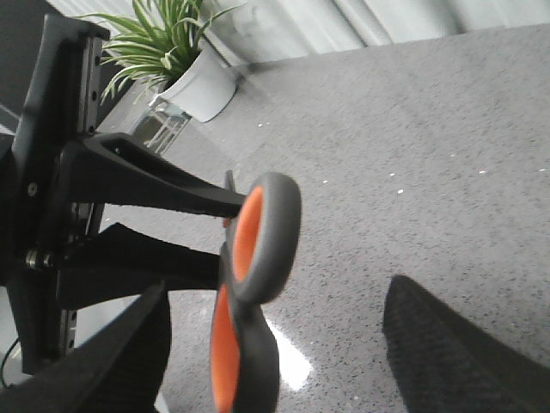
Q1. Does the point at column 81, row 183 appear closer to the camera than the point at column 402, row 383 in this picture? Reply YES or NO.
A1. NO

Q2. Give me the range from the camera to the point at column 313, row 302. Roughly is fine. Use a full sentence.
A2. The point at column 313, row 302 sits 47cm from the camera.

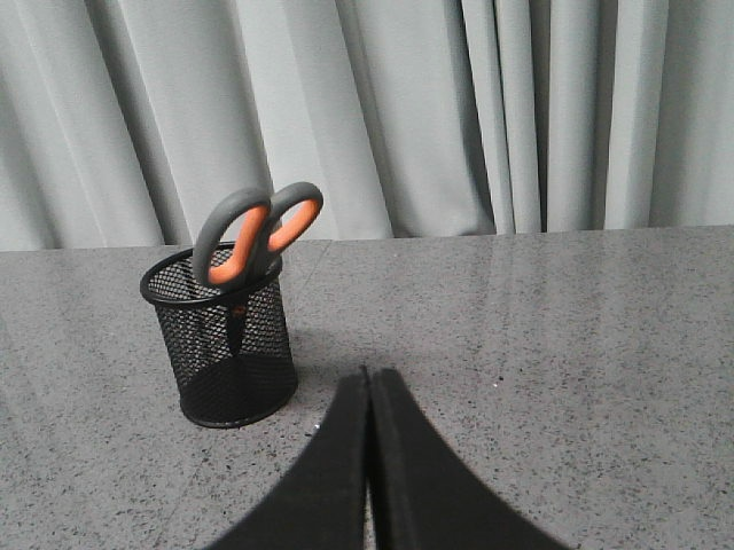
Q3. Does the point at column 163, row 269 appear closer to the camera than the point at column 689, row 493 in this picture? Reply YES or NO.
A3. NO

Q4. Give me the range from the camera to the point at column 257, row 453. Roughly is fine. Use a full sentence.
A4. The point at column 257, row 453 sits 34cm from the camera.

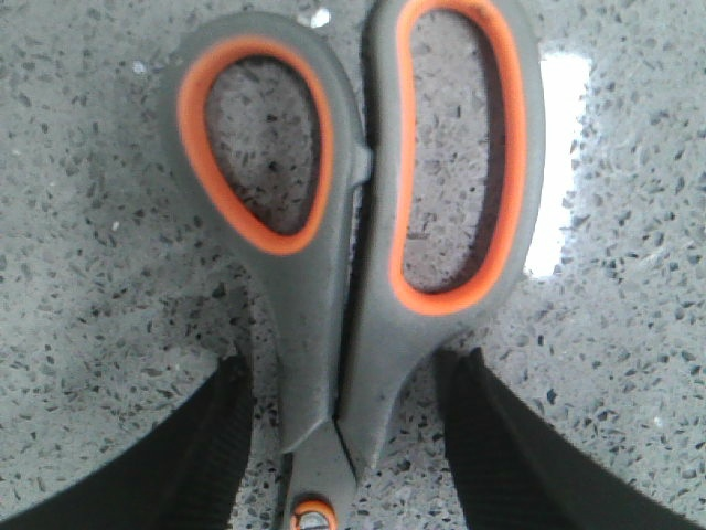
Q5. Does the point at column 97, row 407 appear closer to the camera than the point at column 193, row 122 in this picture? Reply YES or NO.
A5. NO

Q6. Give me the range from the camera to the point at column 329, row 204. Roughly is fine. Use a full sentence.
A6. The point at column 329, row 204 sits 11cm from the camera.

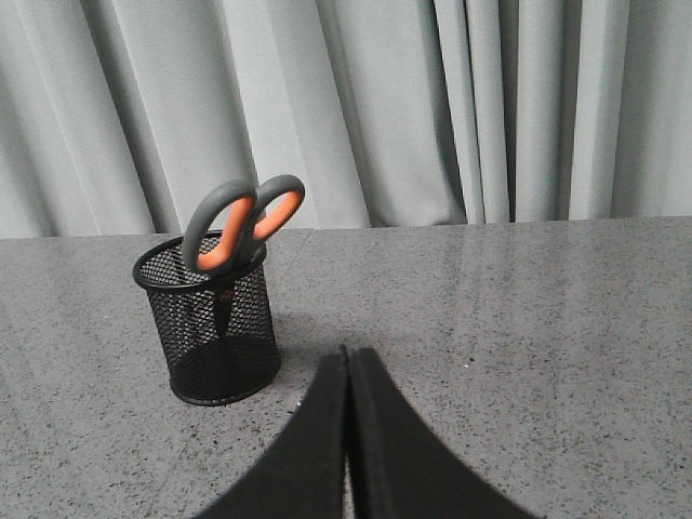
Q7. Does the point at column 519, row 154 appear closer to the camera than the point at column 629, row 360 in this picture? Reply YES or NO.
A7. NO

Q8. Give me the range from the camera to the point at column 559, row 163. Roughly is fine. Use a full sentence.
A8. The point at column 559, row 163 sits 58cm from the camera.

